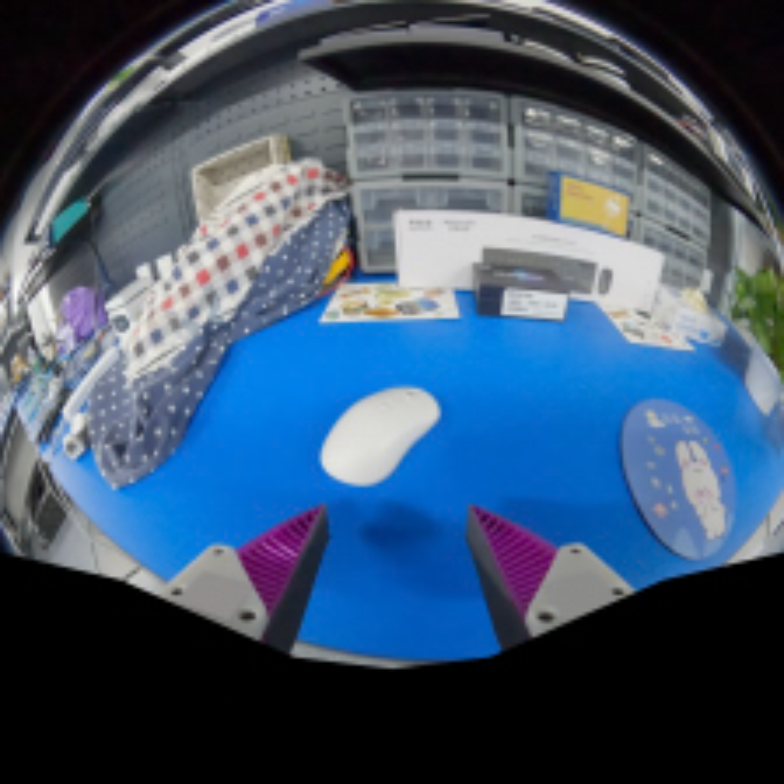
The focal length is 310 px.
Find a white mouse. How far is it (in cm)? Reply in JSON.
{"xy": [372, 439], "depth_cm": 24.2}
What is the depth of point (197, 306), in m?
0.365
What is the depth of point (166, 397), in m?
0.282
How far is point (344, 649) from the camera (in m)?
0.141
